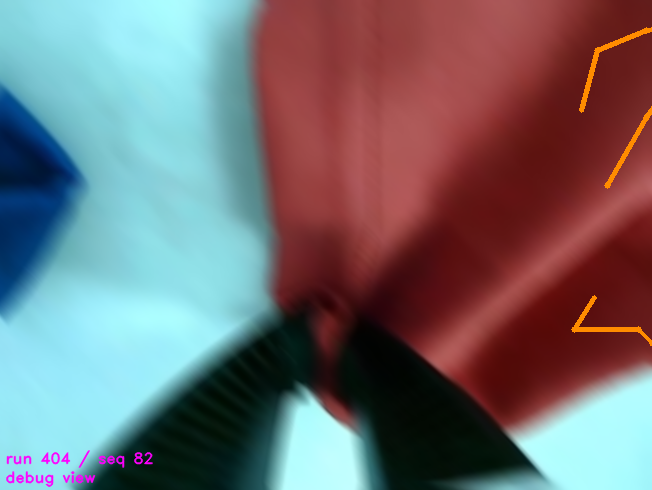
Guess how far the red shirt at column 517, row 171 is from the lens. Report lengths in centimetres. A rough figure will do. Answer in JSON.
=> {"result_cm": 11}
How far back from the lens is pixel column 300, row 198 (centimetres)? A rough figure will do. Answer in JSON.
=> {"result_cm": 11}
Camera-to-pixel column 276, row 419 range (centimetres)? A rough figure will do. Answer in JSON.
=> {"result_cm": 11}
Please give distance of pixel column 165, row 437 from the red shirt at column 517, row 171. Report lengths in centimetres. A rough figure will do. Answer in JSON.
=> {"result_cm": 8}
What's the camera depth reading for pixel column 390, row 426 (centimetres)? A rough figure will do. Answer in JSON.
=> {"result_cm": 9}
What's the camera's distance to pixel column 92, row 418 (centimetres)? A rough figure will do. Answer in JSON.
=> {"result_cm": 15}
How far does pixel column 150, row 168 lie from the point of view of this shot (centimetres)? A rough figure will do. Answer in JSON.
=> {"result_cm": 11}
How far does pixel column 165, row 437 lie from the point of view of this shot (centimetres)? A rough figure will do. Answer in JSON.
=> {"result_cm": 9}
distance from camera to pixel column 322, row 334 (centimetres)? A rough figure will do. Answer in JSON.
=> {"result_cm": 12}
